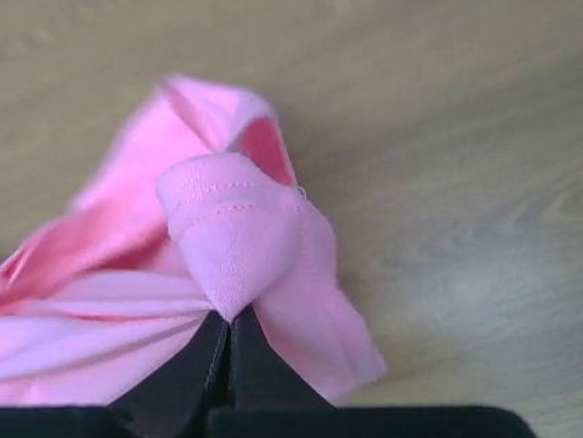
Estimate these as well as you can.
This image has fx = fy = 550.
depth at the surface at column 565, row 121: 0.301 meters
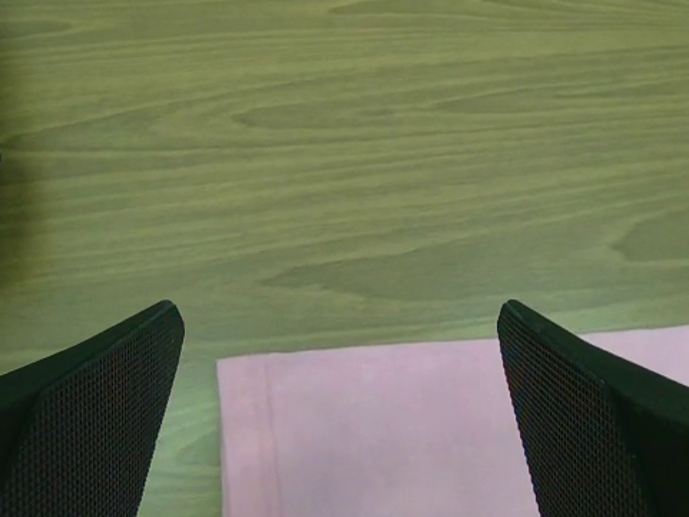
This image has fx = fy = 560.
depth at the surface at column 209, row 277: 0.280 meters
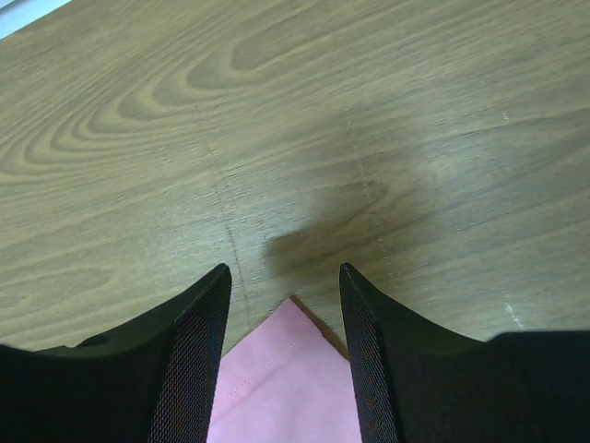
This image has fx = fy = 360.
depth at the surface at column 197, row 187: 0.176 meters
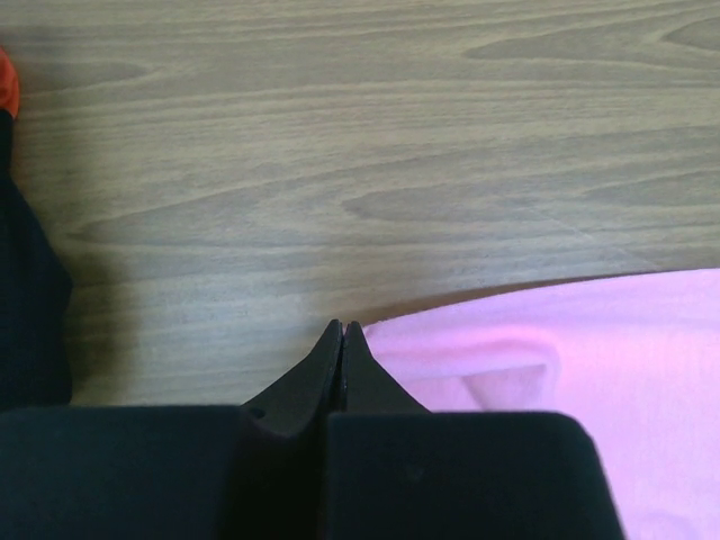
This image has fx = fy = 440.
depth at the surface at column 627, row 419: 0.203 meters
